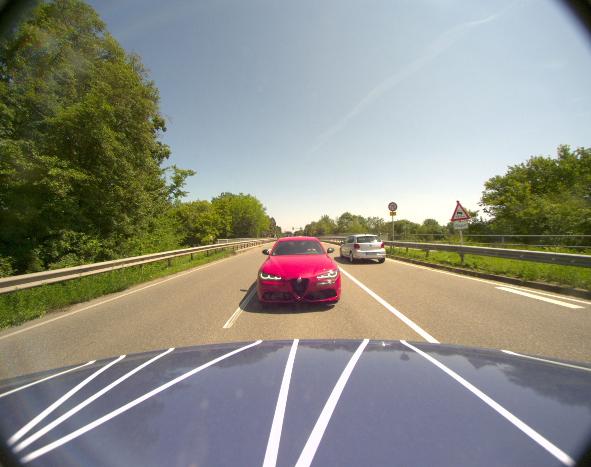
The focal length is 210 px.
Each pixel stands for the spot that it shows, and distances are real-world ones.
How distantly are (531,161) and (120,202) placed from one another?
34.8 m

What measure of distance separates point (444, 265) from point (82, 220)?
15.0 meters

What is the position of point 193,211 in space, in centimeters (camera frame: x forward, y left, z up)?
(5176, 2563, 598)

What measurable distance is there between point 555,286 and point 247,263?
1153 cm

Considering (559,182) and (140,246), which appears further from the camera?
(559,182)

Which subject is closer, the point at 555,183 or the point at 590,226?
the point at 590,226

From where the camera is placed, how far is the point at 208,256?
1334cm

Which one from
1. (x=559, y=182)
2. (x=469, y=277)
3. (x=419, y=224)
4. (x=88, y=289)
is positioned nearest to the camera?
(x=88, y=289)

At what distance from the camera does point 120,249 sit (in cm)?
939

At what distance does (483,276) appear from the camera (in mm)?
6653

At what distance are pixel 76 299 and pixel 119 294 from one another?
102 centimetres

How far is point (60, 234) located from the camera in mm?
7584

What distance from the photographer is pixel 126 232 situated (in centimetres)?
951

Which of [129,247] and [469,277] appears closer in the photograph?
[469,277]

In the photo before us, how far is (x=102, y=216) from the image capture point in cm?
934

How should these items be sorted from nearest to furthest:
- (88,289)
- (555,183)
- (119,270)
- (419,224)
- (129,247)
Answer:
(88,289) → (119,270) → (129,247) → (555,183) → (419,224)

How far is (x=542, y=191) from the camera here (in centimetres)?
2161

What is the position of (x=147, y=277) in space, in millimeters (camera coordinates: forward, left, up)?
(7347, 5266, -1477)

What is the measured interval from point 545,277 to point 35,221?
52.9ft

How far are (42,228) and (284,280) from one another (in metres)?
9.34

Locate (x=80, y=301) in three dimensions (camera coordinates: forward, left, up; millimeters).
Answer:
(5000, 5214, -1571)

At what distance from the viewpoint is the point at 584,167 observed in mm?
19237

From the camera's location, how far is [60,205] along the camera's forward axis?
298 inches
